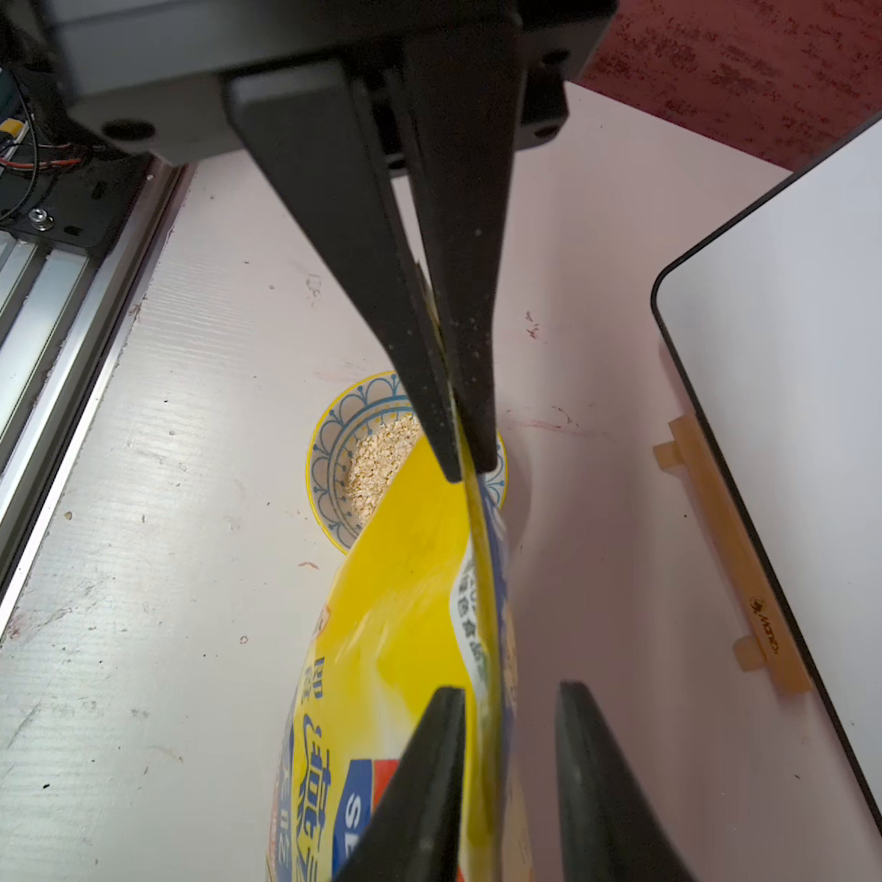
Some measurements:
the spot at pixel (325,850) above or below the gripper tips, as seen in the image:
Below.
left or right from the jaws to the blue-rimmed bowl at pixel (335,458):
Left.
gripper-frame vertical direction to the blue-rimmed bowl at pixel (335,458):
Down.
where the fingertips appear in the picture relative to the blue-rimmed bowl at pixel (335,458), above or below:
Below.
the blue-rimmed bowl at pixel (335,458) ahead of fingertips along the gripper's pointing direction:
0.208 meters.
